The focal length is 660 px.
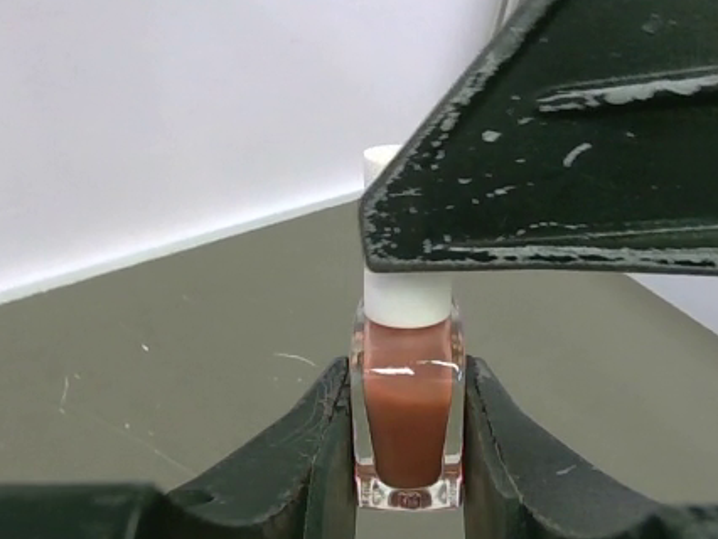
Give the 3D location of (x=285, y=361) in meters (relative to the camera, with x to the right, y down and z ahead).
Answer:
(-0.068, 0.086, 0.621)

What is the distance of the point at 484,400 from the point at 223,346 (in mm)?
537

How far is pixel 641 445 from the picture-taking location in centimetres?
58.8

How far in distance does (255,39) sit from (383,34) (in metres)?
0.173

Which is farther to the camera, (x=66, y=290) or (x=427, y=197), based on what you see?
(x=66, y=290)

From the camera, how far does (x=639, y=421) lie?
0.611 metres

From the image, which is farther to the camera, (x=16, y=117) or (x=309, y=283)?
(x=309, y=283)

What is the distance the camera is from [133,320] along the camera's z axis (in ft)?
2.096

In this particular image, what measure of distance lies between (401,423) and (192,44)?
2.014 feet

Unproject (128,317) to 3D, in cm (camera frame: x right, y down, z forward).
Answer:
(-21.8, 4.6, 64.3)

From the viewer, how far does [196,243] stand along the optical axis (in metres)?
0.752

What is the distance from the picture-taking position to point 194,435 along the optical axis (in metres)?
0.541

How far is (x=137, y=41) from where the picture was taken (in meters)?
0.620

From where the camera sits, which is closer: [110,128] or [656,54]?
[656,54]

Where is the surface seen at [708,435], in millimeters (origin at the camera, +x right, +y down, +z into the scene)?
(339, 161, 607)

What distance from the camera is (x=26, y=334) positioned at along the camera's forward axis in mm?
609

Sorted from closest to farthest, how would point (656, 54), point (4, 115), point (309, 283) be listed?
point (656, 54), point (4, 115), point (309, 283)

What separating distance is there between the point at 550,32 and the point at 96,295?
641 mm

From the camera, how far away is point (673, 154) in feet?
0.281

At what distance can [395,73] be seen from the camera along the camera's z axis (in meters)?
0.837

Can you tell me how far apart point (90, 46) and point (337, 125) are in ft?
1.021

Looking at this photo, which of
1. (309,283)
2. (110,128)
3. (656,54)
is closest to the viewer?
(656,54)

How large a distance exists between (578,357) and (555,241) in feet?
2.042
